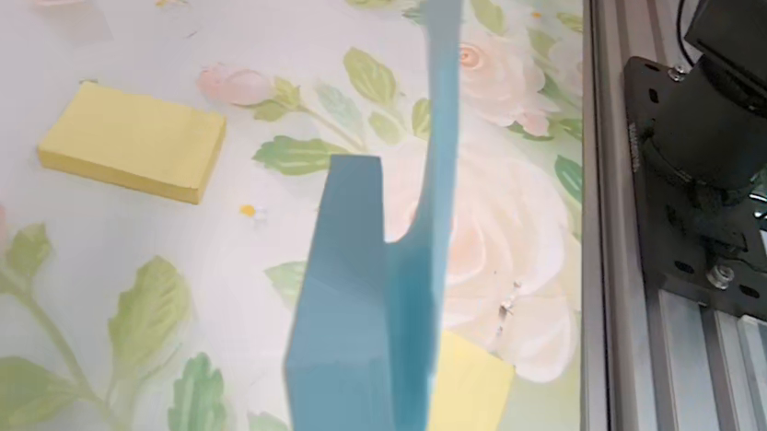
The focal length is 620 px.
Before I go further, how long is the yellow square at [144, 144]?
7.9 cm
